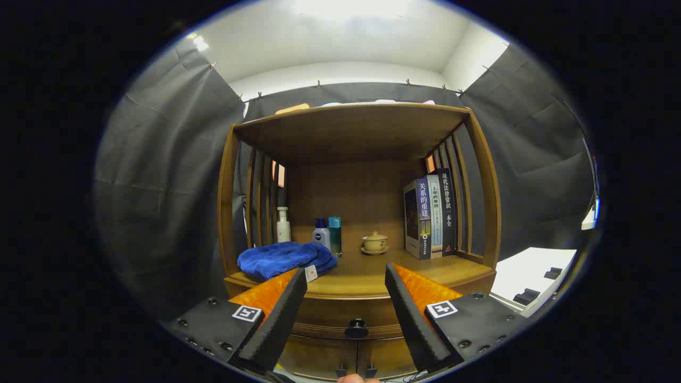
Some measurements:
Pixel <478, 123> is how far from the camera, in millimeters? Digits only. 275
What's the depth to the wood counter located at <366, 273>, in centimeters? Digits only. 35.6
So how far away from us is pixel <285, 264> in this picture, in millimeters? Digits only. 273
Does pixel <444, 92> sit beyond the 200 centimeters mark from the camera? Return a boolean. false
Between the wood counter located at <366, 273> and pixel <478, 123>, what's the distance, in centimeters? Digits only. 47.7
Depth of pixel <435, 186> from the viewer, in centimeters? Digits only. 42.8
